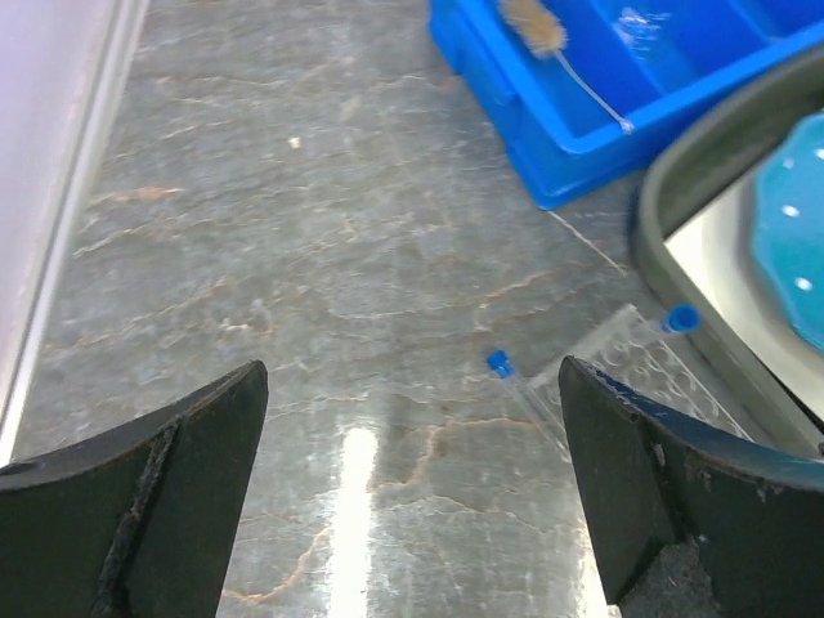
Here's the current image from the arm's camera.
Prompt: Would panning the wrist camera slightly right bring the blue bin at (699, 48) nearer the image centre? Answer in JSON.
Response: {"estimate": "yes"}

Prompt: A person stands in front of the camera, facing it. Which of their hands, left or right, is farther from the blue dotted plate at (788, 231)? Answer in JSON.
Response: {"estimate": "right"}

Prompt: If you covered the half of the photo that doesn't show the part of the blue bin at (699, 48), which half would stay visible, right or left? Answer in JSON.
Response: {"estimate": "right"}

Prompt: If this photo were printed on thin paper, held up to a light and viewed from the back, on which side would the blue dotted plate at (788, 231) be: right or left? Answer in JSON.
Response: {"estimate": "left"}

